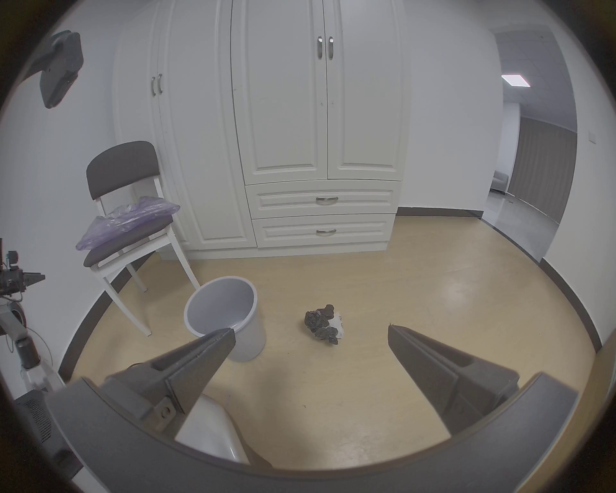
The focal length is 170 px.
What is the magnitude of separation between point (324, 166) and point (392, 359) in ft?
2.73

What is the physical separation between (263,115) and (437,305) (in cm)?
115.1

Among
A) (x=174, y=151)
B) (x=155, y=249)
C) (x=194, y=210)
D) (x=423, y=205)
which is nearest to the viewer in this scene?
(x=155, y=249)

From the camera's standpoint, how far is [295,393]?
1.361 feet

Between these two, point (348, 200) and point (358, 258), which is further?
point (358, 258)

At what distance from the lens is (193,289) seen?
779 mm

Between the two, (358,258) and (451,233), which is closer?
(358,258)

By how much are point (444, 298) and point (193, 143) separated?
1425 mm

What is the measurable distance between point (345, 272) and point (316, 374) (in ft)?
1.71

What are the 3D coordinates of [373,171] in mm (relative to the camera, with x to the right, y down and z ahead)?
(318, -366, 729)

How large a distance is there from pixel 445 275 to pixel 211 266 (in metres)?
1.41

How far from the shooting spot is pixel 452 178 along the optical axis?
4.086 feet

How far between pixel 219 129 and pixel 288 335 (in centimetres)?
91.7

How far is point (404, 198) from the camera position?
1388 mm

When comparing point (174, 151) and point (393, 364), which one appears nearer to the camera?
point (393, 364)

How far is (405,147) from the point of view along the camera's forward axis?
0.66 metres

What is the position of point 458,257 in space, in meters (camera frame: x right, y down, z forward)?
(1.041, 0.070, 0.910)

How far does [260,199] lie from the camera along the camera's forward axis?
0.79 m

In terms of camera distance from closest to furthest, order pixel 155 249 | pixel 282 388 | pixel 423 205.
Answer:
pixel 282 388, pixel 155 249, pixel 423 205

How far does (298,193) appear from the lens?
785mm

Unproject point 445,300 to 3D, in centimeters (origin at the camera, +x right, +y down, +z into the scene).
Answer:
(67.6, 26.1, 65.4)

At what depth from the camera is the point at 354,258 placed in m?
0.97

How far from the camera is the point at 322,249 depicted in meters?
0.99
